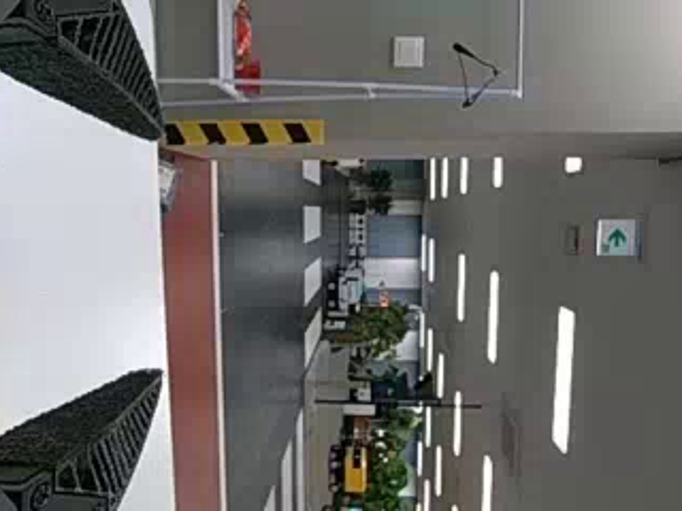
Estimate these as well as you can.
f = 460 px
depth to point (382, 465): 904.7 cm.
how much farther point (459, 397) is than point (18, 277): 782.2 cm.
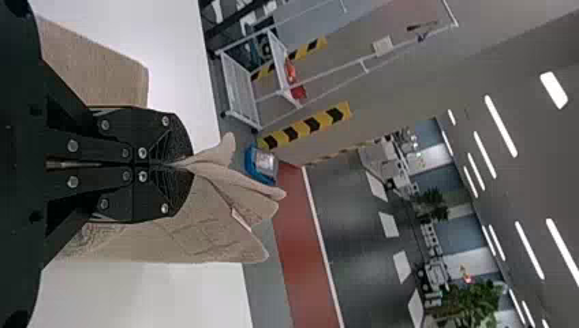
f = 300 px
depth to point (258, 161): 218.3 cm.
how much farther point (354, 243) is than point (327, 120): 181.2 cm.
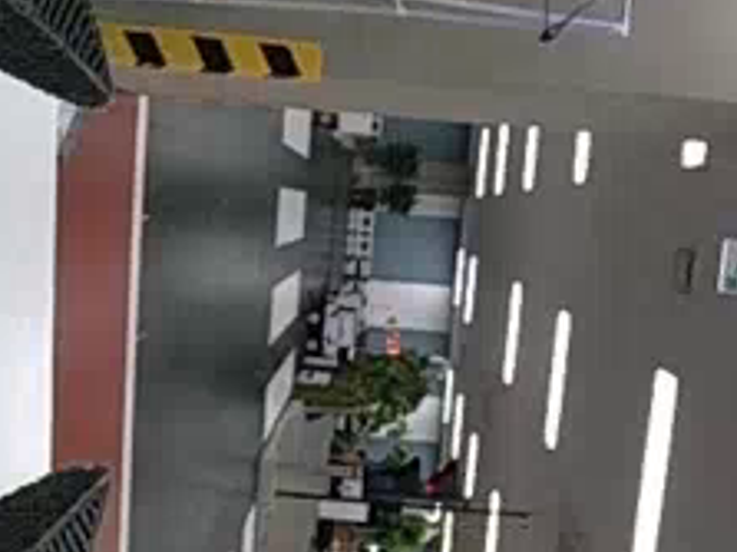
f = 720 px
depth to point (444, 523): 1215.1 cm.
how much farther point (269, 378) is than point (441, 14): 486.2 cm.
